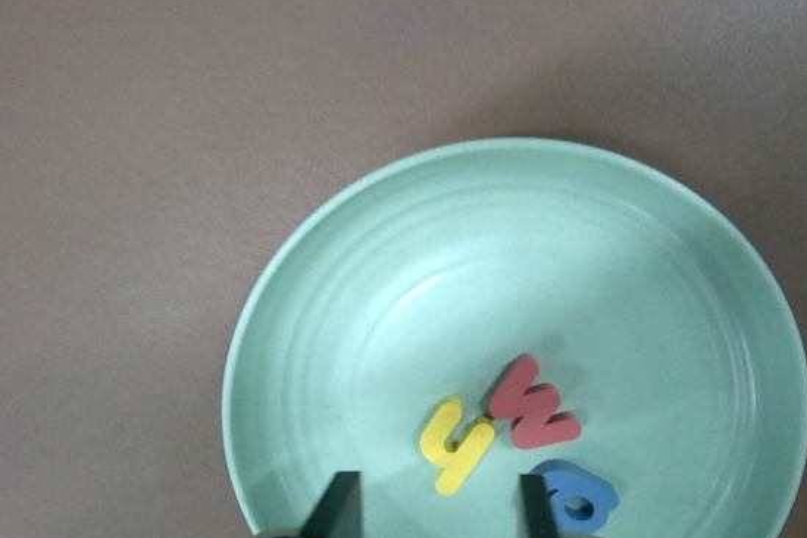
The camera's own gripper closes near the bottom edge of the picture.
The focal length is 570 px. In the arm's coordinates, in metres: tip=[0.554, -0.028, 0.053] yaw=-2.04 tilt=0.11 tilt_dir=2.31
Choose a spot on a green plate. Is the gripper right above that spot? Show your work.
Green plate: pixel (368, 256)
Going straight down, the gripper lands at: (452, 447)
Offset right in the picture ~ -0.028 m
Offset up in the picture ~ 0.072 m
Picture right, in the arm's axes = (cos(yaw), sin(yaw)) = (cos(-2.04), sin(-2.04)) = (-0.452, -0.892)
Picture up, in the arm's axes = (-sin(yaw), cos(yaw)) = (0.892, -0.452)
Move = offset right * picture right + offset up * picture up = -0.028 * (-0.452, -0.892) + 0.072 * (0.892, -0.452) = (0.077, -0.008) m
Target = tip + move = (0.554, -0.028) + (0.077, -0.008) = (0.631, -0.036) m
Distance to move = sqrt(0.077**2 + (-0.008)**2) = 0.077 m
Lined up (within 0.02 m)? 0.077 >= 0.02, so no
